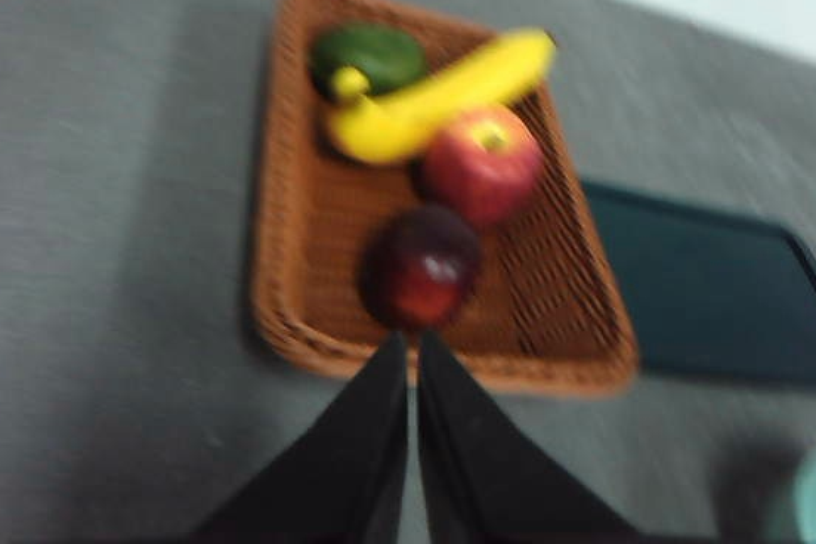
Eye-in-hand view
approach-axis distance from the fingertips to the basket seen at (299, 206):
223 mm
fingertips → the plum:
202 mm
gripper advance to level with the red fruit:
259 mm
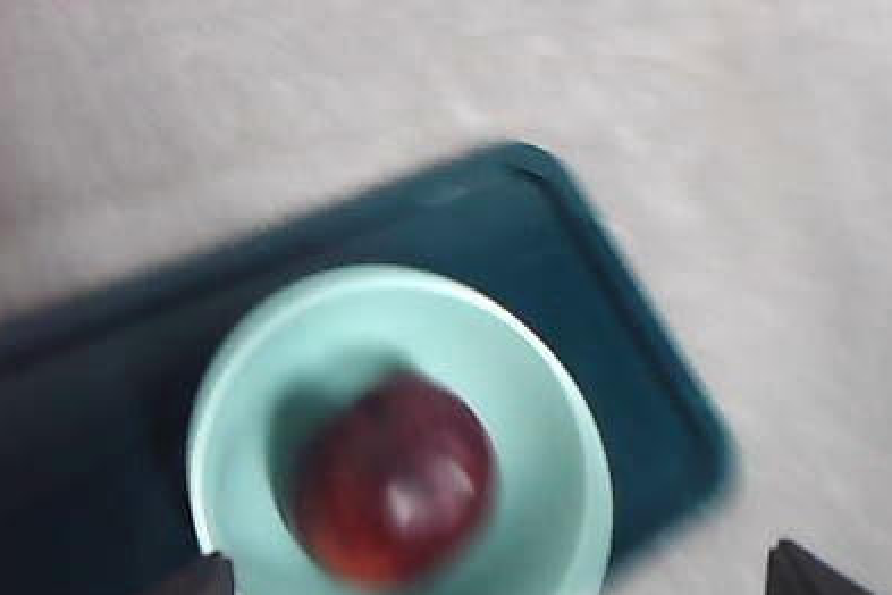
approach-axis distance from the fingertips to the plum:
154 mm
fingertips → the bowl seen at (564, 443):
204 mm
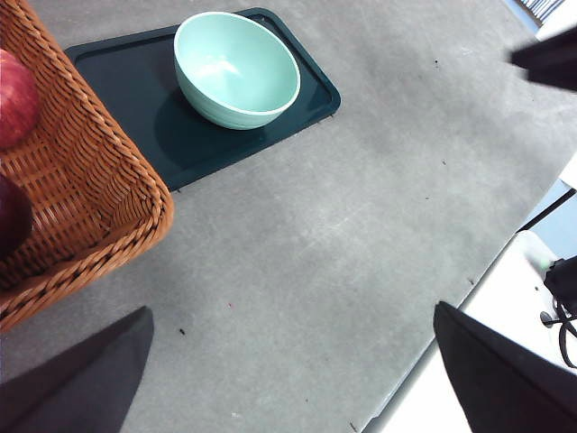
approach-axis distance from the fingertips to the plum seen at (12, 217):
126 mm
